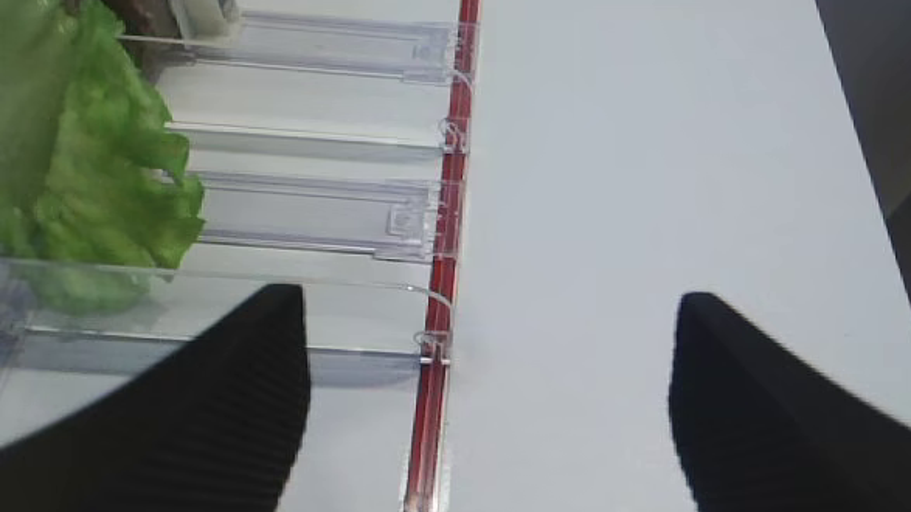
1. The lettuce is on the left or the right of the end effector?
left
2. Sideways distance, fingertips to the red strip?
left: 1.0 inches
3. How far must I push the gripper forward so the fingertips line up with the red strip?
approx. 3.9 inches
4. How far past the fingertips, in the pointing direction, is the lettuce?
approx. 5.8 inches
